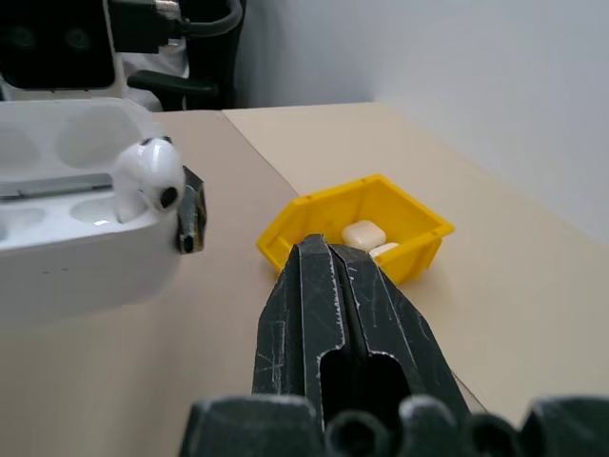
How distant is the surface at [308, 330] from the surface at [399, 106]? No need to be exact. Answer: 82 centimeters.
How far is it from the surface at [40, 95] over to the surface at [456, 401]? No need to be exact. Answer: 16 centimeters.
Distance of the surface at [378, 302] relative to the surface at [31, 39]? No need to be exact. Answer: 14 centimeters.
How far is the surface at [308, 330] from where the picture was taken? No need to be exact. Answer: 6 centimeters.
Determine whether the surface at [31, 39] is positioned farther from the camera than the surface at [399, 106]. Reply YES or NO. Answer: NO.
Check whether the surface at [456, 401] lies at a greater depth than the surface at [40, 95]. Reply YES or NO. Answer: NO.
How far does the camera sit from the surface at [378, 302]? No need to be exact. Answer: 7 centimeters.
